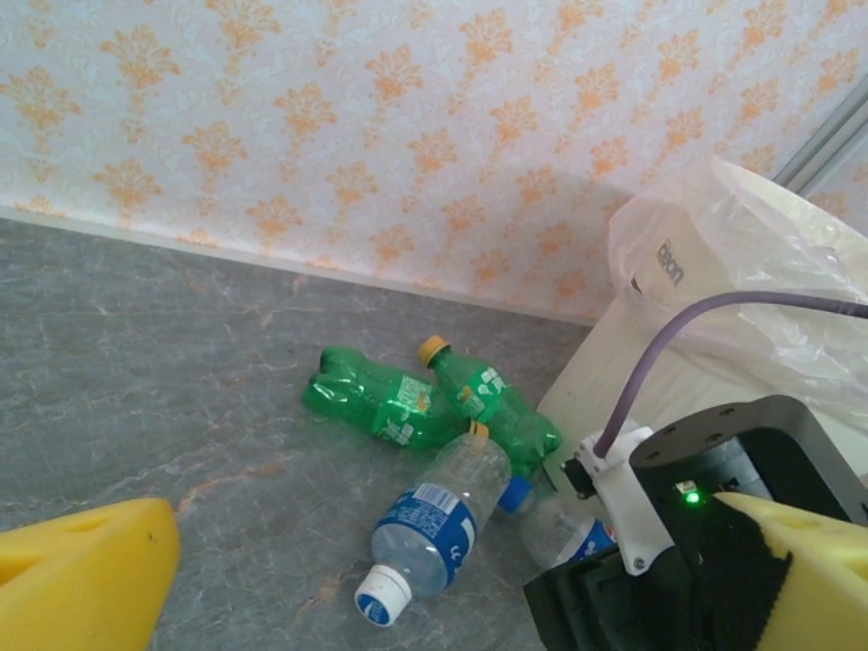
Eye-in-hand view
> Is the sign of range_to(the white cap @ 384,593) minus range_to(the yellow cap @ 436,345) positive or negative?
Negative
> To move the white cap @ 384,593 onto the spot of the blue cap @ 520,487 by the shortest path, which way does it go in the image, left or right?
Right
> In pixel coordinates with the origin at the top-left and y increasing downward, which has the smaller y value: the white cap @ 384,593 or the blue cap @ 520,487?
The blue cap
